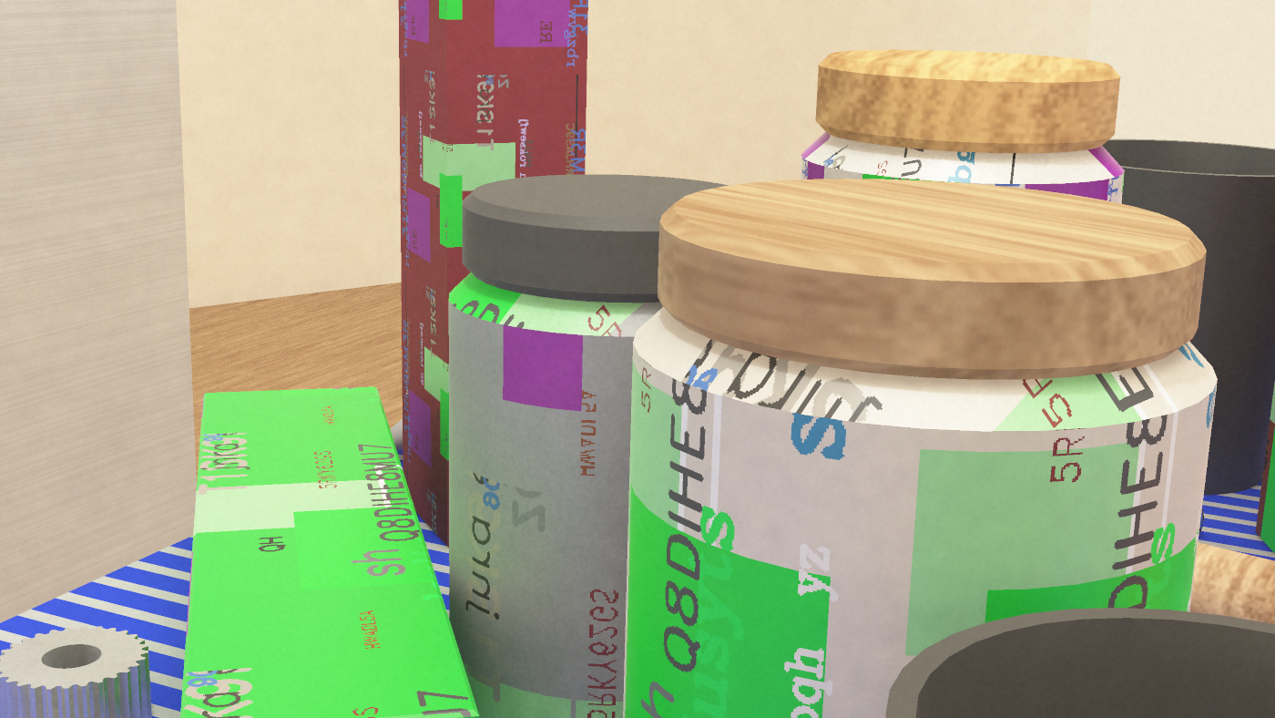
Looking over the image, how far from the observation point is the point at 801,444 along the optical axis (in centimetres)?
20.6

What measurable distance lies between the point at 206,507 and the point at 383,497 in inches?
1.48

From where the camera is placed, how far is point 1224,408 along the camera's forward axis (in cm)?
48.5

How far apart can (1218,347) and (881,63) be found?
224 mm

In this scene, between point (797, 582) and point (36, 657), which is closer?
point (797, 582)

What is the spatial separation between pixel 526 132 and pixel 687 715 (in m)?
0.221

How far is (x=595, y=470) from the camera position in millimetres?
287

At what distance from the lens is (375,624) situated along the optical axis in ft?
0.949

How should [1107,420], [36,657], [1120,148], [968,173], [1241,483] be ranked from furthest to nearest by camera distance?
[1120,148]
[1241,483]
[36,657]
[968,173]
[1107,420]

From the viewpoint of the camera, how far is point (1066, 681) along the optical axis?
188 mm

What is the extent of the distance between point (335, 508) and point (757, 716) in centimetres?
15.3

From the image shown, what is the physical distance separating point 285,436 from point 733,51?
4.268 meters

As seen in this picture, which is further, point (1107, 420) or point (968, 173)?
point (968, 173)

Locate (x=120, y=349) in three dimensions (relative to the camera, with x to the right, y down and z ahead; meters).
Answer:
(-0.274, -0.005, 0.859)

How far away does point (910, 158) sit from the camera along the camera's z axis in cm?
29.8

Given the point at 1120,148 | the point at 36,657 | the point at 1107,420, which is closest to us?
the point at 1107,420

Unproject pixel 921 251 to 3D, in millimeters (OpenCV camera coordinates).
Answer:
(36, -14, 207)

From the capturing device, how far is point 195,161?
11.868 ft

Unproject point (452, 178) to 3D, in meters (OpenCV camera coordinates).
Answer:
(-0.047, -0.046, 0.411)

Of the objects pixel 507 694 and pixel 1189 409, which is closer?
pixel 1189 409

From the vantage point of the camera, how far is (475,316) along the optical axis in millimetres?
293

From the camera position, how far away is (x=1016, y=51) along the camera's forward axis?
210.22 inches

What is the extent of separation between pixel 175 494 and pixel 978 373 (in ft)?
2.549
